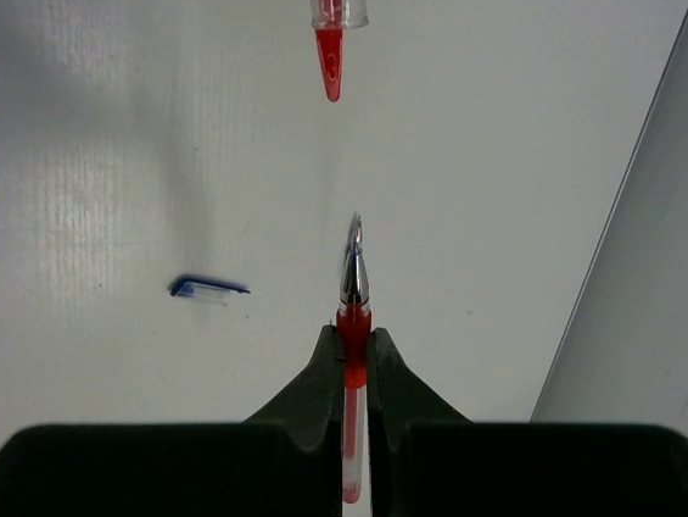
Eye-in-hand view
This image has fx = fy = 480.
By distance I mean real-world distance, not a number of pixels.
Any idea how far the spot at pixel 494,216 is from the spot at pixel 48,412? 0.37 m
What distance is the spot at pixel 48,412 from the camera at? 0.28 m
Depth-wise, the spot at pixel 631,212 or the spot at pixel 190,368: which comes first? the spot at pixel 190,368
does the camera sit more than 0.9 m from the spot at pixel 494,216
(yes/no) no
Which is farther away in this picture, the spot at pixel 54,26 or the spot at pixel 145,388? the spot at pixel 145,388
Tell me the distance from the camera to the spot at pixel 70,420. 0.29 m
